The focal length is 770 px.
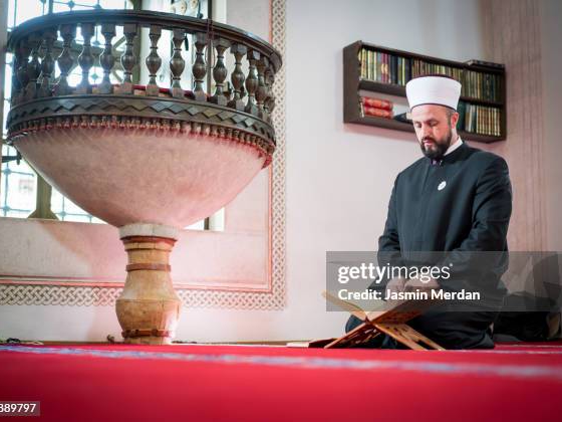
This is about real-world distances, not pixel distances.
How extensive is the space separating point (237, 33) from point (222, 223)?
5.14 ft

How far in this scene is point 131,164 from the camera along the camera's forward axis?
129 inches

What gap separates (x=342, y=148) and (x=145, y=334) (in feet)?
7.93

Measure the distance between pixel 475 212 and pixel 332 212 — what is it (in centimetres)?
227

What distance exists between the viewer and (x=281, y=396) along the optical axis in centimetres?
114

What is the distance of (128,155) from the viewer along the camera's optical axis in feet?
10.7

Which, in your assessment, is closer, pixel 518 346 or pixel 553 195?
pixel 518 346

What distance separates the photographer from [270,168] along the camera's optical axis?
16.0 ft

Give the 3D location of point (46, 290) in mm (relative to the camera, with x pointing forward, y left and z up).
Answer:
(4082, 1245, -424)

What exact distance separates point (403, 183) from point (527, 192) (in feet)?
9.20

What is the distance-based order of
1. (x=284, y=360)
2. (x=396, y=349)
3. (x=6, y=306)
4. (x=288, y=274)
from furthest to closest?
(x=288, y=274) > (x=6, y=306) > (x=396, y=349) > (x=284, y=360)

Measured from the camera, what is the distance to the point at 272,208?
4867 mm

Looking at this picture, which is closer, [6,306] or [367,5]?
[6,306]

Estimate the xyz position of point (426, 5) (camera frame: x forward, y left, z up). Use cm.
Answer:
(586, -110, 156)

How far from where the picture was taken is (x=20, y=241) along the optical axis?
160 inches

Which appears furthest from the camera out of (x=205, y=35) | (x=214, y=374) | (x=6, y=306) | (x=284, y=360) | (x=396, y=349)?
(x=6, y=306)

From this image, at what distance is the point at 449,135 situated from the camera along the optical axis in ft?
10.2

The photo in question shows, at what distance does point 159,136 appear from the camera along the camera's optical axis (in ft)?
10.6

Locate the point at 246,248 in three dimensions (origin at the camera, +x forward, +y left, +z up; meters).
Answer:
(4.73, 0.21, -0.23)

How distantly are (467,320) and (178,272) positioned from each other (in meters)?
2.10

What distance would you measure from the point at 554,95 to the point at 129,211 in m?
3.67

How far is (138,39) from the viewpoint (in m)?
5.26

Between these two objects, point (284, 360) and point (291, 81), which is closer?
point (284, 360)
